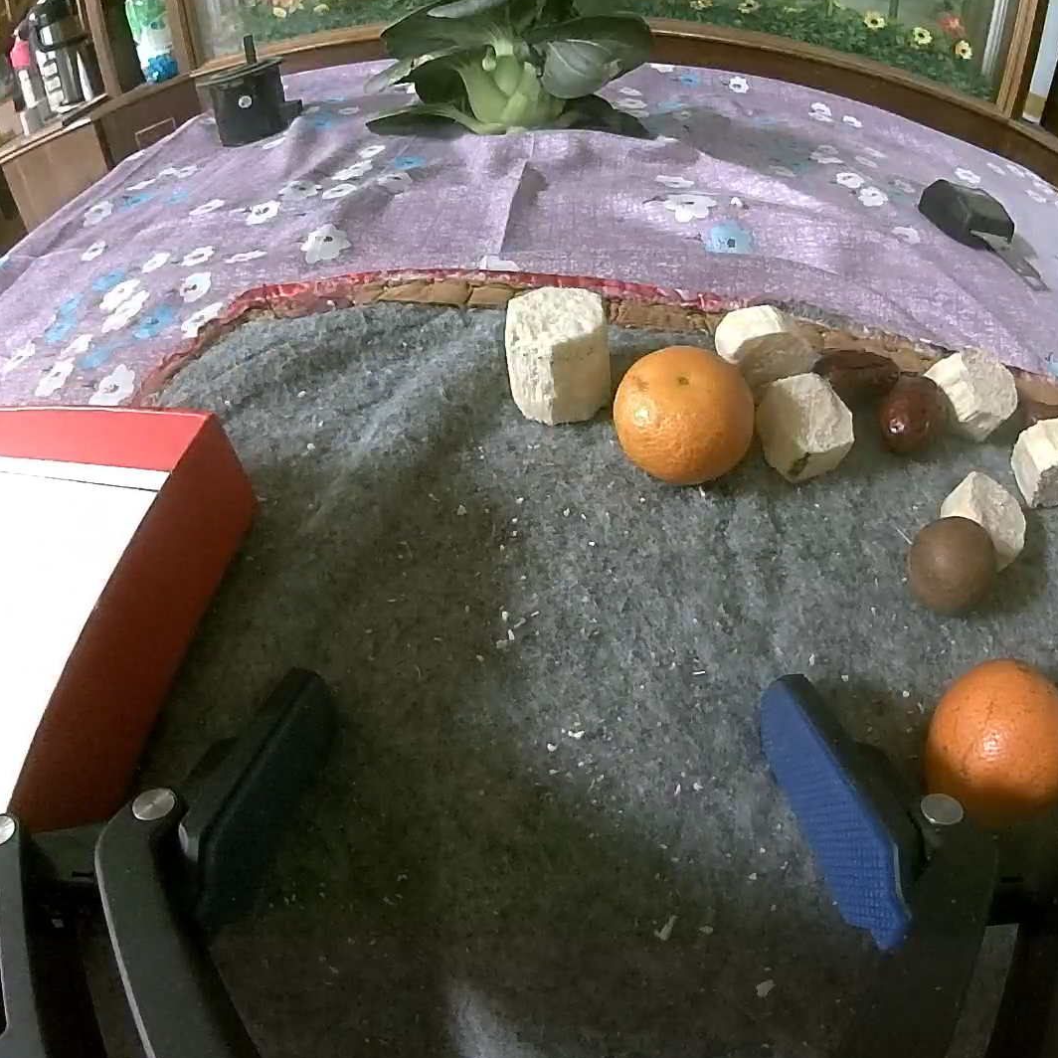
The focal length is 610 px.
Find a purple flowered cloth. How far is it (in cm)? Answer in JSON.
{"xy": [766, 190], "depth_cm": 24.5}
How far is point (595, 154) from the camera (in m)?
0.279
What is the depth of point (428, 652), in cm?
12.1
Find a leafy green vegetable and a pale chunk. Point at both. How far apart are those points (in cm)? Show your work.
Leafy green vegetable: at (517, 47), depth ~ 26.2 cm
Pale chunk: at (556, 329), depth ~ 14.3 cm
Difference in the image plane ~ 21.8 cm
Depth difference = 26.2 - 14.3 = 11.9 cm
Straight-line distance = sqrt(difference in the image plane**2 + depth difference**2) = sqrt(21.8**2 + 11.9**2) = 24.8 cm
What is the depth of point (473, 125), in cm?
30.5
